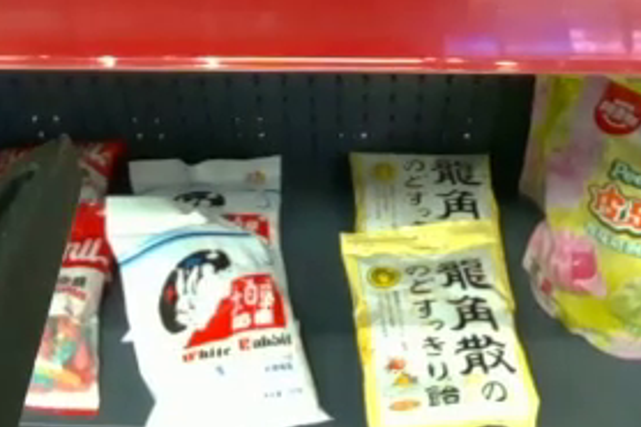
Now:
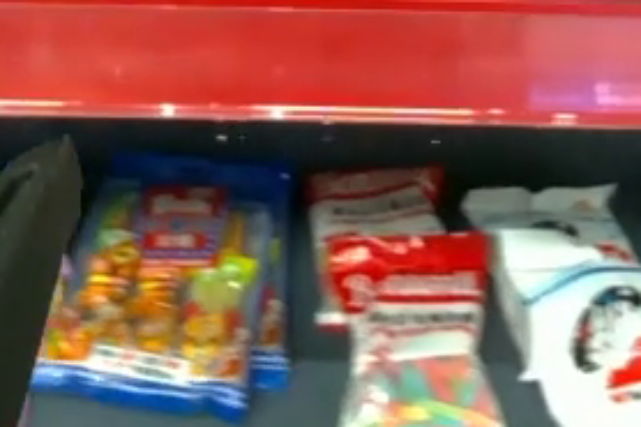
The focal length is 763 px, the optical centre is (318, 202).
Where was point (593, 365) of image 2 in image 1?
[180, 326]
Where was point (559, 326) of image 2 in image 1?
[148, 288]
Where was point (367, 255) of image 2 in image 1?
hidden
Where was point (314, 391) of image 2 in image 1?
out of view
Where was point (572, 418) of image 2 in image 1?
[150, 376]
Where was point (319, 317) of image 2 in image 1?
out of view
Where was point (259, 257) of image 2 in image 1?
out of view
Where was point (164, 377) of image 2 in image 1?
out of view
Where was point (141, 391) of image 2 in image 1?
out of view
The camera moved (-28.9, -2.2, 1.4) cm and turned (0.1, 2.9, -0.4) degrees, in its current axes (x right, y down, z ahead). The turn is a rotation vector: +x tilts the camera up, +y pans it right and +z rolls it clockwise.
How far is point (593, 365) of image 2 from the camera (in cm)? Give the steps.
Match in image 1: (180, 326)
Lens distortion: small
With the camera's turn undone = (180, 326) rotated by (-0.1, -2.9, 0.4) degrees = (139, 328)
Shift in x = 139 - 593 = -454 px
Pixels from centre = 139 - 318 = -179 px
Depth = (focal length × move right - pixels from centre × move ahead) / shift = (763 × (-28.9) - (-179) × 1.4) / (-454) = (-22050.7 - (-250.6)) / (-454) = -21800.1 / (-454) = 48.0 cm
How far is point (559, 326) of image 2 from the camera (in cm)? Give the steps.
Match in image 1: (148, 288)
Lens distortion: small
With the camera's turn undone = (148, 288) rotated by (-0.1, -2.9, 0.4) degrees = (106, 289)
Shift in x = 106 - 559 = -453 px
Pixels from centre = 106 - 318 = -212 px
Depth = (focal length × move right - pixels from centre × move ahead) / shift = (763 × (-28.9) - (-212) × 1.4) / (-453) = (-22050.7 - (-296.8)) / (-453) = -21753.9 / (-453) = 48.0 cm
